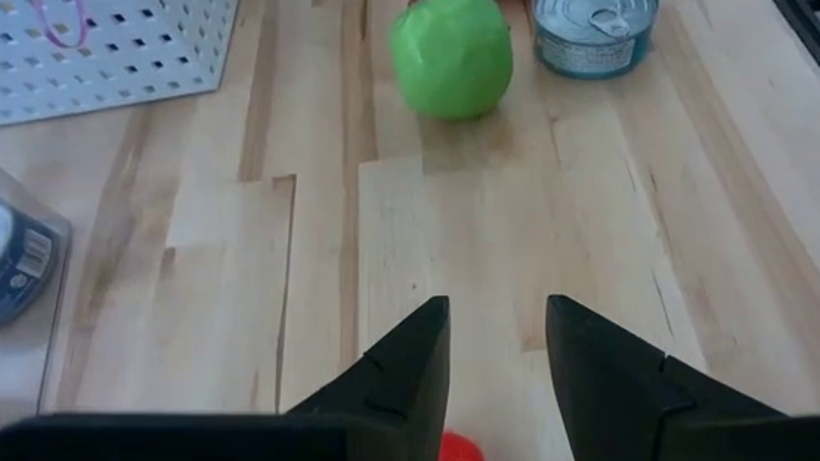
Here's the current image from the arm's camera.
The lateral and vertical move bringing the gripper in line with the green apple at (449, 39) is 1 centimeter left and 6 centimeters up.
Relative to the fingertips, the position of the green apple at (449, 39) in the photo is higher.
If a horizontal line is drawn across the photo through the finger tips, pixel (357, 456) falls below it.
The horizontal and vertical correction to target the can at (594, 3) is 9 centimeters right and 9 centimeters up.
